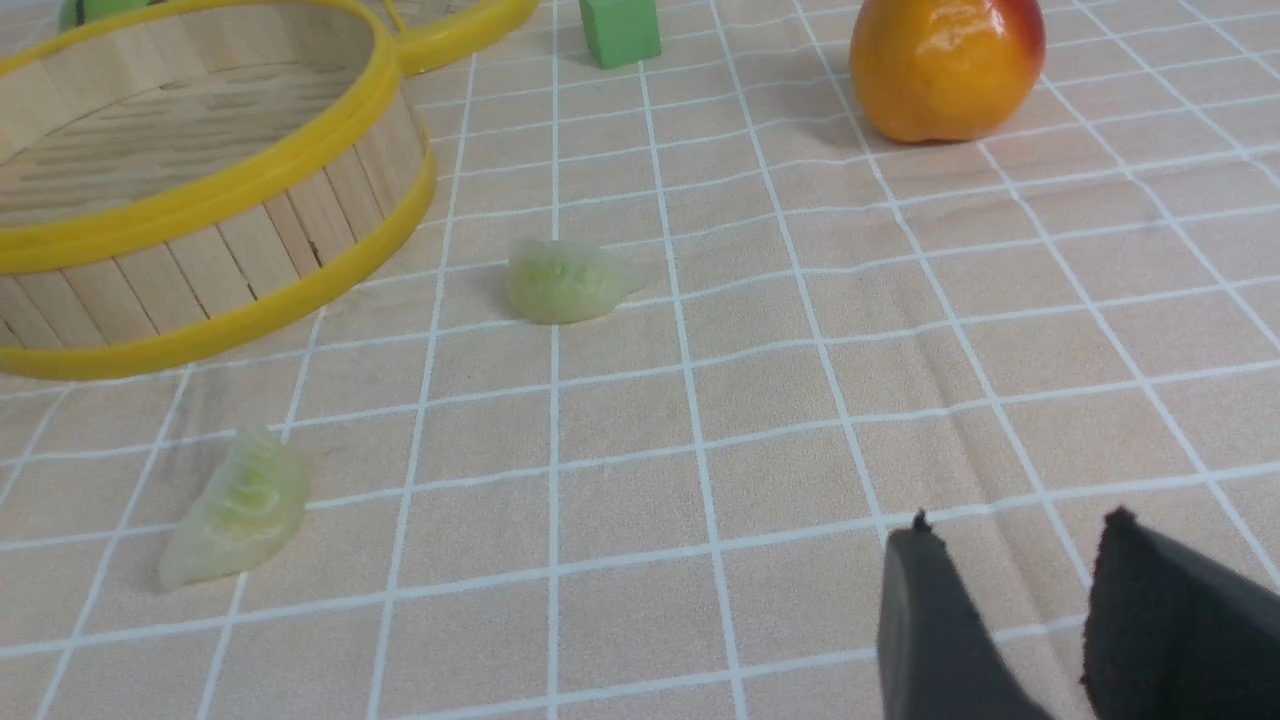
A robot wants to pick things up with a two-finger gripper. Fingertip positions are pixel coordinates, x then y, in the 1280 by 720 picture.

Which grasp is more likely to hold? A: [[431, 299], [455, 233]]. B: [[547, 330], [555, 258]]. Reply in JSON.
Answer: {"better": "B", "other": "misses"}

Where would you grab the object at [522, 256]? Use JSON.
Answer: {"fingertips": [[481, 275], [646, 309]]}

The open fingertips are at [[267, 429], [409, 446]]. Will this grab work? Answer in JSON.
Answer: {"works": false, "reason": "slips"}

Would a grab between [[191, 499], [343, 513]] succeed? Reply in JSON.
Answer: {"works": true}

